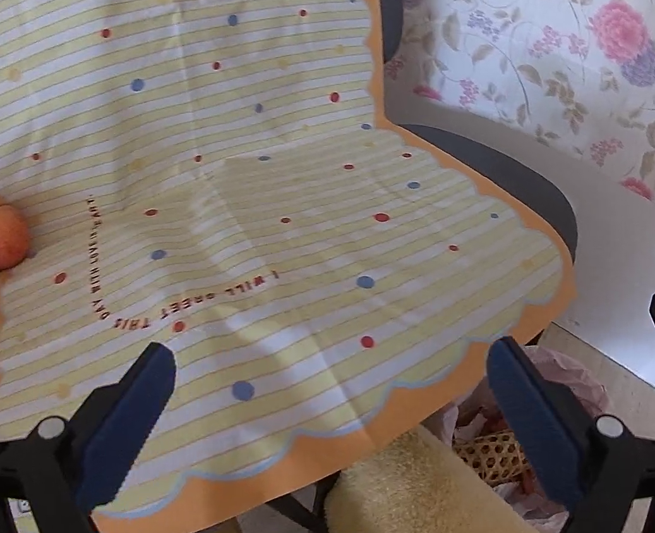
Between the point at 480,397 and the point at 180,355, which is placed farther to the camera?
the point at 480,397

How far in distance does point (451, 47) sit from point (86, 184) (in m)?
0.713

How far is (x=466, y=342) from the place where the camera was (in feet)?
0.962

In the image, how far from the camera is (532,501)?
449 mm

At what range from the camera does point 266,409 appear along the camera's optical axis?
0.242 m

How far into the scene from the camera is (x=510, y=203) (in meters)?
0.410

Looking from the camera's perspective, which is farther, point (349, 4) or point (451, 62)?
point (451, 62)

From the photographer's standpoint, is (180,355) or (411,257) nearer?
(180,355)

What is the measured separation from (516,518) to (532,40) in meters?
0.737

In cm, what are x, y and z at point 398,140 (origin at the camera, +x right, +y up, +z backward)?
(10.1, 17.7, -52.6)

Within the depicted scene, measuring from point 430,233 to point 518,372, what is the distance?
296mm

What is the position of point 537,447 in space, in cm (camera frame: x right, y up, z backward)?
(5.0, -4.4, -7.6)

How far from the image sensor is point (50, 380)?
24.3 cm

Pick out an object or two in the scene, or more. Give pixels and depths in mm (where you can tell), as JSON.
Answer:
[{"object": "bin", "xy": [582, 391]}, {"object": "striped cloth", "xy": [230, 193], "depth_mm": 419}, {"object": "grey chair", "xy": [515, 167], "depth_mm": 464}, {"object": "apple", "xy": [1, 237], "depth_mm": 312}]

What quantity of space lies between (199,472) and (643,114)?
0.793 m

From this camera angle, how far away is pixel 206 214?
0.389 m

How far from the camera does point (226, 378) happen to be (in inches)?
9.83

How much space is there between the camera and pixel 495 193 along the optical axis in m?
0.423
